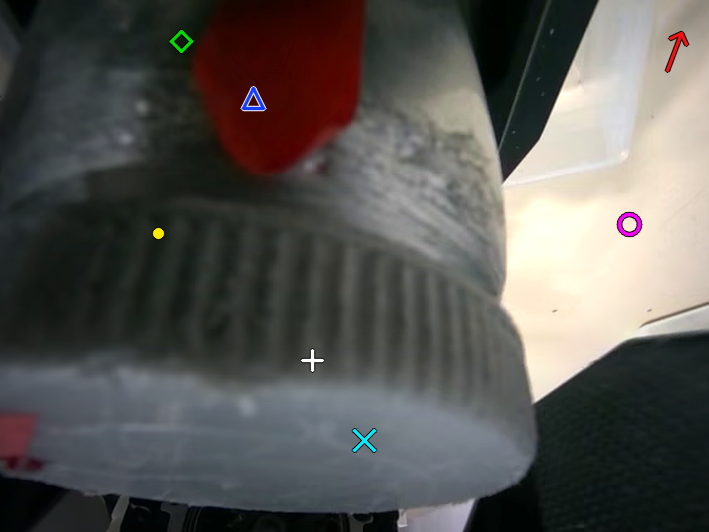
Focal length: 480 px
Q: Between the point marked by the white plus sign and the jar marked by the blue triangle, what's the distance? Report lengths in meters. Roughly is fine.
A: 0.03 metres.
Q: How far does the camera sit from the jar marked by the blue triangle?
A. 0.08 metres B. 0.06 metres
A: B
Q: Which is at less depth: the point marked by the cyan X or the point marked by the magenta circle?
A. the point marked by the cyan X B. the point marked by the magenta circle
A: A
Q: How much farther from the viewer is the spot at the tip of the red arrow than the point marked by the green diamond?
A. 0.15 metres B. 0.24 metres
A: A
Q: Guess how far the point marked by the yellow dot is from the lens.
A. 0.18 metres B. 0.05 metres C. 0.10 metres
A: B
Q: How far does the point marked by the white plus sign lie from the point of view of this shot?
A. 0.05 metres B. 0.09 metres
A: A
